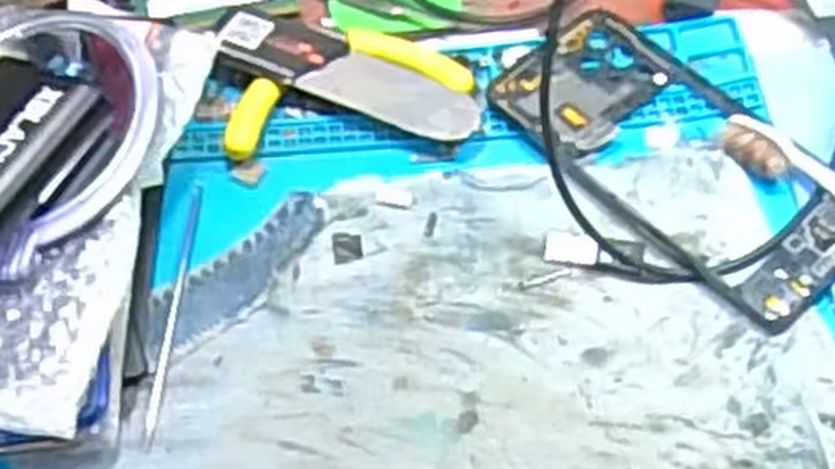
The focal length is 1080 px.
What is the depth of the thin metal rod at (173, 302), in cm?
39.1
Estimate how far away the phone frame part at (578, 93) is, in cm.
45.5
